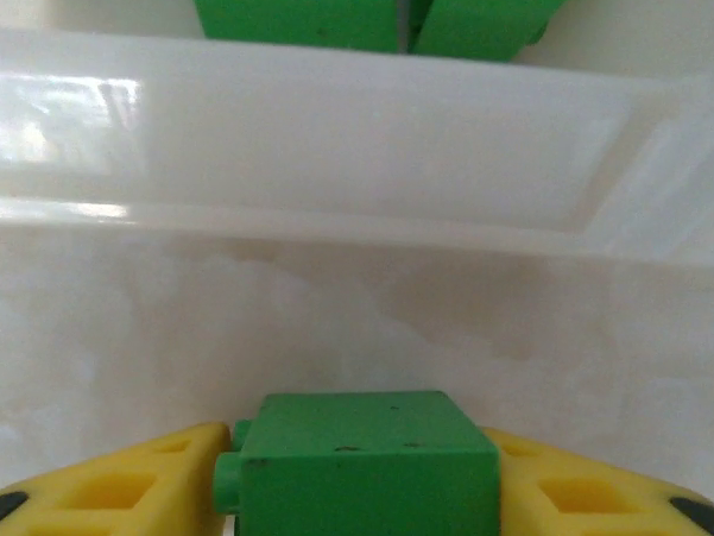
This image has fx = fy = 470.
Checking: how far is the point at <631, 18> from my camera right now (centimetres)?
The distance from the camera to the point at <631, 18> is 10.1 centimetres.
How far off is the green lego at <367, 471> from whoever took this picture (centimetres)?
The depth of the green lego at <367, 471> is 6.7 centimetres.
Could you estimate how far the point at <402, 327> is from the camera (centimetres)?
The point at <402, 327> sits 10.0 centimetres from the camera.
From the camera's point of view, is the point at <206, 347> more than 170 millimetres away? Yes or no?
No.
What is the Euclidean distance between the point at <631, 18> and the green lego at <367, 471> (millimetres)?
The distance of the point at <631, 18> from the green lego at <367, 471> is about 106 millimetres.
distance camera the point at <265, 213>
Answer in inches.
The point at <265, 213> lies at roughly 2.5 inches from the camera.
